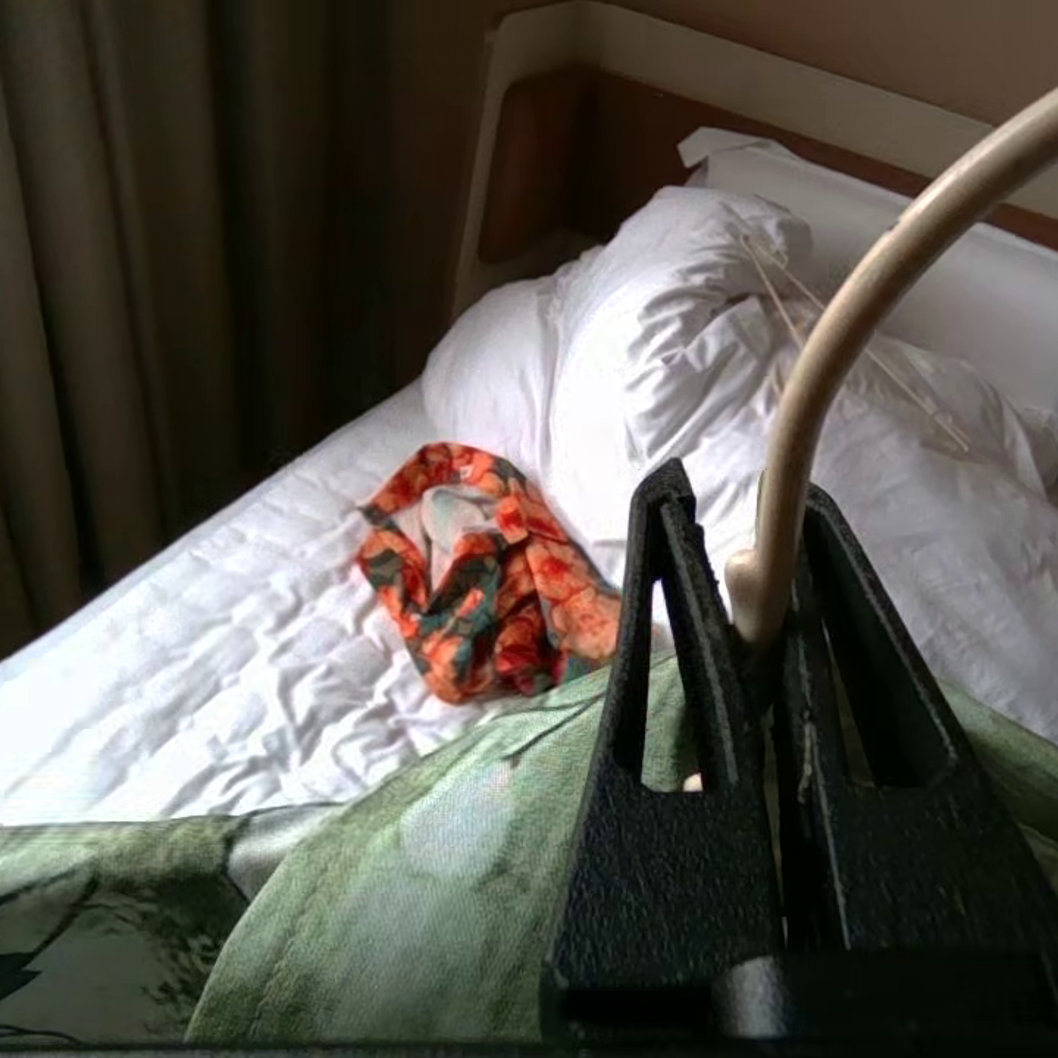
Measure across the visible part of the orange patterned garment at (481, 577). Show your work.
Actual span ~ 22.6 cm
Endpoints: (402, 637), (557, 522)
Span in the image = sqrt((557 - 402)**2 + (637 - 522)**2) = 193 px
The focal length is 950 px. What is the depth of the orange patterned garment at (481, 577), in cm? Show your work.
Distance from the camera = focal length * actual span / span in the image = 950 * 22.6 / 193 = 111.2 cm
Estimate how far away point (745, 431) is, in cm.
109.3
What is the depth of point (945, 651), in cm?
104.3
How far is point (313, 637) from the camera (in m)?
1.088
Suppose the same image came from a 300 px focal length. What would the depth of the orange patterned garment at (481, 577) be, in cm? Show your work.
Distance from the camera = focal length * actual span / span in the image = 300 * 22.6 / 193 = 35.1 cm
